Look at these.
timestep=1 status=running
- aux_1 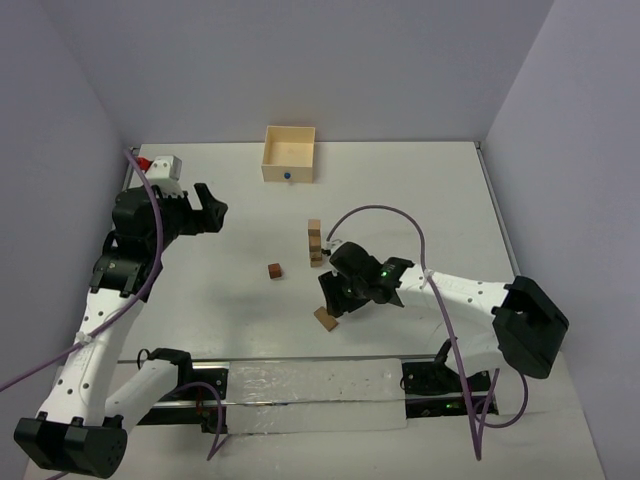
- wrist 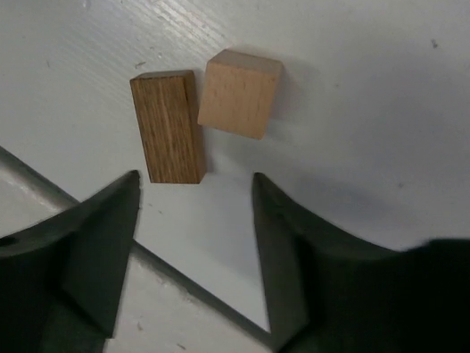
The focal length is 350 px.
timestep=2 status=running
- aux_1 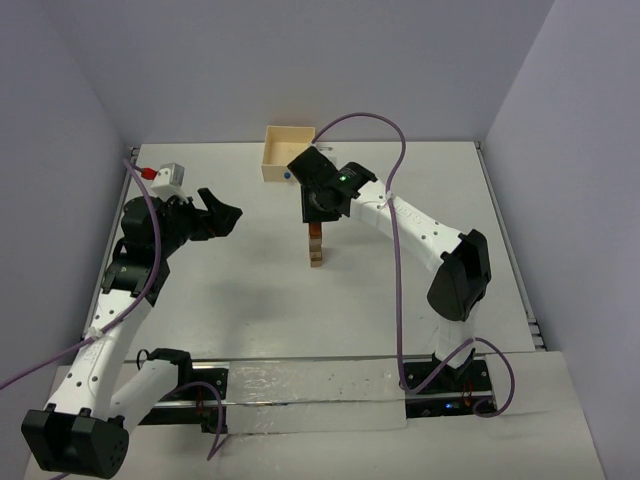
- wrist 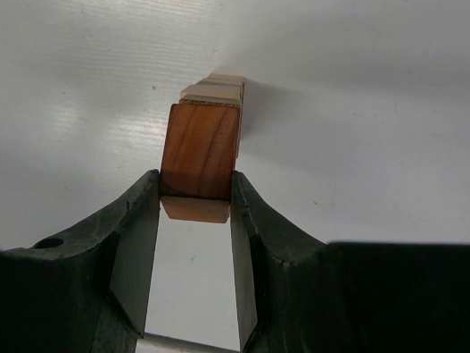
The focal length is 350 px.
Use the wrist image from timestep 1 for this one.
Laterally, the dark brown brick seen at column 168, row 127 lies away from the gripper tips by 0.015 m to the left.
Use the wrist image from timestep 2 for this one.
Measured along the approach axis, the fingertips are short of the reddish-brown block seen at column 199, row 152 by 0.008 m.
